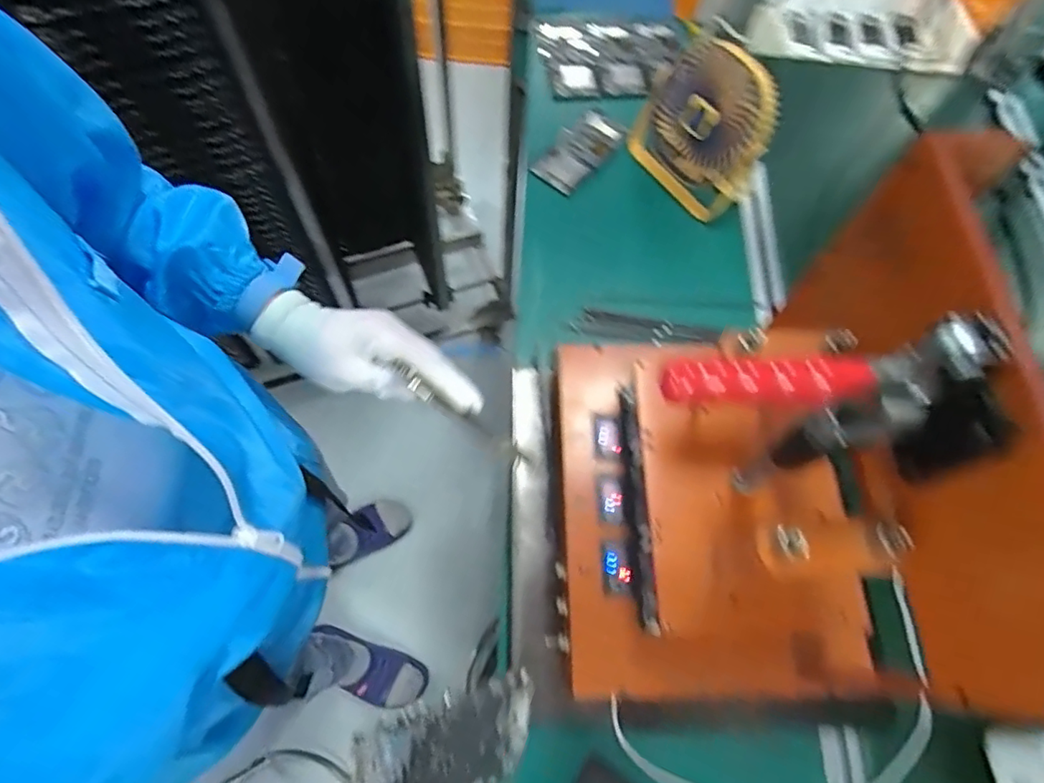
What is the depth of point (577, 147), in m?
0.741
